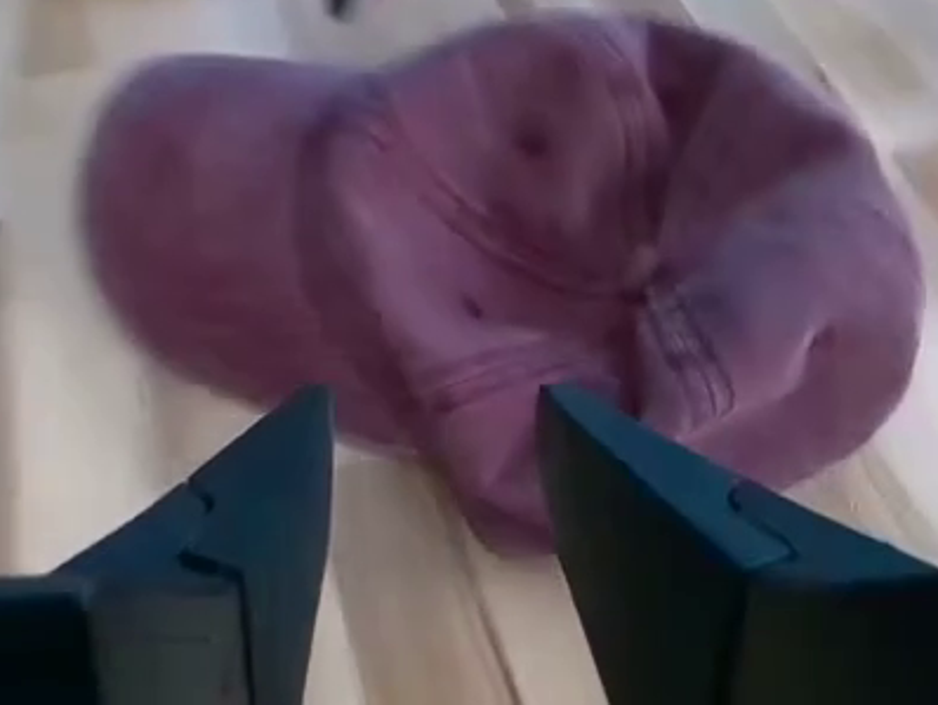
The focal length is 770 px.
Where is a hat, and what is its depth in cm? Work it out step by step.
Location: (573, 201)
Edge pixels: (129, 328), (909, 242)
Apparent size = √((909 - 129)² + (328 - 242)²) = 785 px
Actual size ≈ 23.7 cm
Distance from the camera = focal length · actual size / apparent size = 770 · 23.7 / 785 = 23.2 cm
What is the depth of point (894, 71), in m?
0.35
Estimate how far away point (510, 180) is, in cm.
24.9
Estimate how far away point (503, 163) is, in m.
0.25
